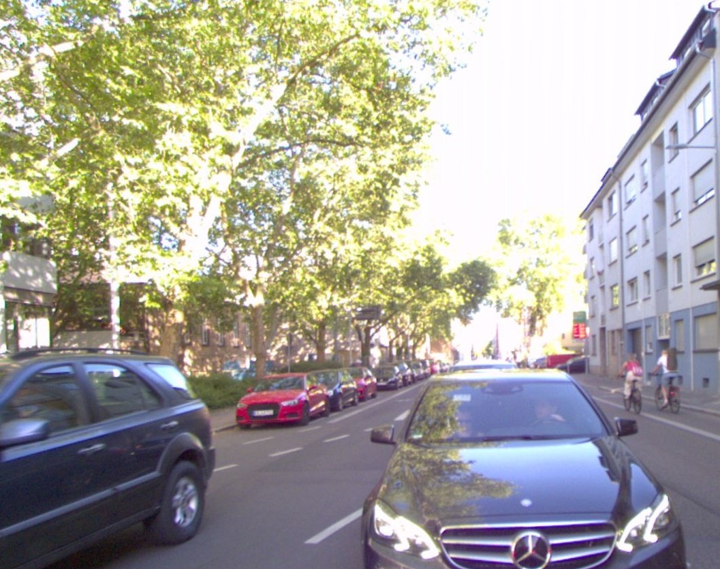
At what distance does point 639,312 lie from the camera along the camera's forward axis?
31.1 m

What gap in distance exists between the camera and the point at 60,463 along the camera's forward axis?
4431 mm

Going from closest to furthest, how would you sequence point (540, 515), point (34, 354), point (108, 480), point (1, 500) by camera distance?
point (540, 515) → point (1, 500) → point (108, 480) → point (34, 354)

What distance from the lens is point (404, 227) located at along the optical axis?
36.2 metres

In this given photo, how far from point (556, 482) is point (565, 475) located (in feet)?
0.25

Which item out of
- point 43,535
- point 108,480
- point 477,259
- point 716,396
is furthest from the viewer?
point 477,259

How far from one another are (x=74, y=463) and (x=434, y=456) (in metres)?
2.66

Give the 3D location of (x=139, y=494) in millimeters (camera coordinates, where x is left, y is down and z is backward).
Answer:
(1674, 1676, -5103)

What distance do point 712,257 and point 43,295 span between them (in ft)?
103

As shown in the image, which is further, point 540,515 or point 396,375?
point 396,375

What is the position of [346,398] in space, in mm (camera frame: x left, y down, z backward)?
(280, 4102, -22006)

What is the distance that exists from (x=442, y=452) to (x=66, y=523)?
9.13 feet

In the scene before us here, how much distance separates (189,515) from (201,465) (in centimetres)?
51

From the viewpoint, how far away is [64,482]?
4339 millimetres

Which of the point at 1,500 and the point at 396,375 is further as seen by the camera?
the point at 396,375

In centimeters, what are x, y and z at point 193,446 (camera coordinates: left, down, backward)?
(150, 156, -608)

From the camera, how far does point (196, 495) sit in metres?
5.95

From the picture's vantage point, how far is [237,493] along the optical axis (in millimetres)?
8533

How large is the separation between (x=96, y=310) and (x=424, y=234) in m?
20.4

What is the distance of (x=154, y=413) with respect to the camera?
5.65 m

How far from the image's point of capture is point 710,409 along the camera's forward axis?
52.9 feet

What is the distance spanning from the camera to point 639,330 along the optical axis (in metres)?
32.1

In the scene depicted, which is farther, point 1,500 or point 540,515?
point 1,500
